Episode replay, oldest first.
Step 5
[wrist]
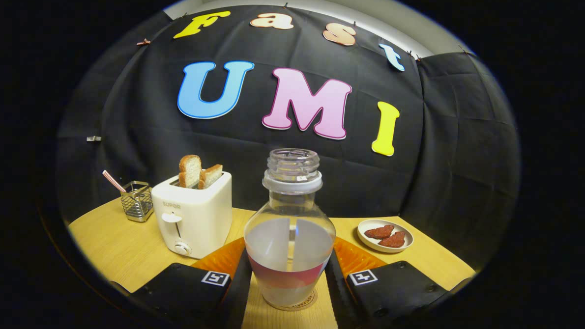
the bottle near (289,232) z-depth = 3in.
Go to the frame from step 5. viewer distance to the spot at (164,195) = 8in.
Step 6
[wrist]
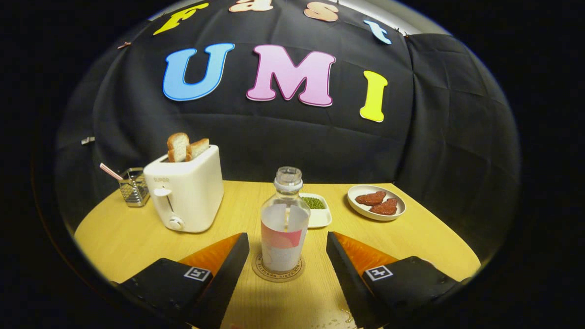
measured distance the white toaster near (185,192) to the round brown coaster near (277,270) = 9in.
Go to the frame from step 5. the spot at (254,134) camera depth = 23in.
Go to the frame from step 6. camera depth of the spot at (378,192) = 19in.
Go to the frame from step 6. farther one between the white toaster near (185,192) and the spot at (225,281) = The white toaster near (185,192).
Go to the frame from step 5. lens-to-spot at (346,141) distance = 26in.
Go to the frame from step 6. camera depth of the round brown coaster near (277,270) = 8in.
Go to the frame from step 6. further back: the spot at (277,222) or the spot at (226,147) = The spot at (226,147).
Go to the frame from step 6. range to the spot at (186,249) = 8in.
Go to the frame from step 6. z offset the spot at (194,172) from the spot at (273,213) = 4in.
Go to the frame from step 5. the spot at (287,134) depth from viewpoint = 24in.
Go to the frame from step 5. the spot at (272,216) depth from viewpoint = 4in.
